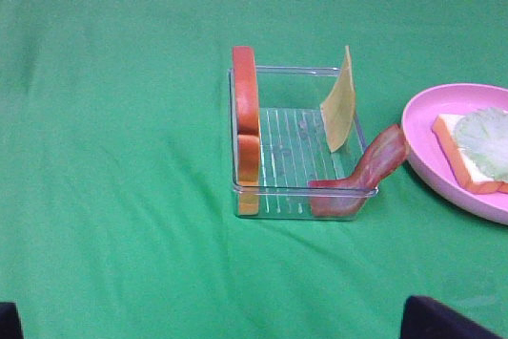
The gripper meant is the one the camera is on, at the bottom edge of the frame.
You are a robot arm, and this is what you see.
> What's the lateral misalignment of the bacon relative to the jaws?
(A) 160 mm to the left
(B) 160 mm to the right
(B)
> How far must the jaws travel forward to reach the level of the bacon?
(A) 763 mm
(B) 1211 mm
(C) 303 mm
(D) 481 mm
(C)
